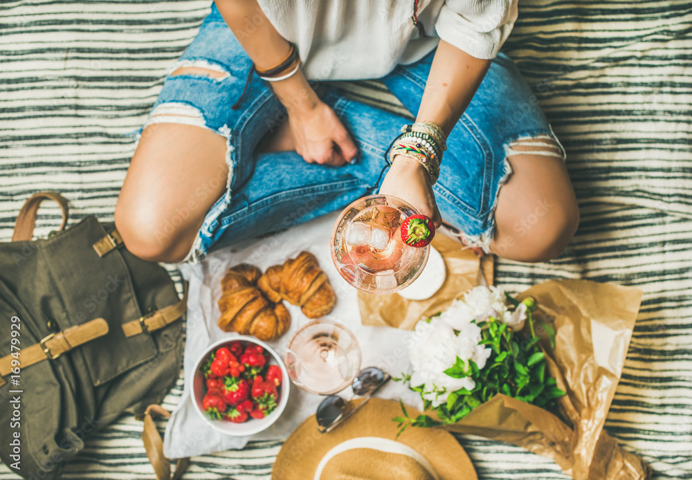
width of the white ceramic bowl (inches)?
5.9 inches.
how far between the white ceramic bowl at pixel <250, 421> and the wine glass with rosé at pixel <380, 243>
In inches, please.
17.7 inches.
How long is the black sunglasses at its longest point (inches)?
5.2 inches.
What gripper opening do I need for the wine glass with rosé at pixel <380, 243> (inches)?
4.1 inches.
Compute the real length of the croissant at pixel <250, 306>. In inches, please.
5.1 inches.
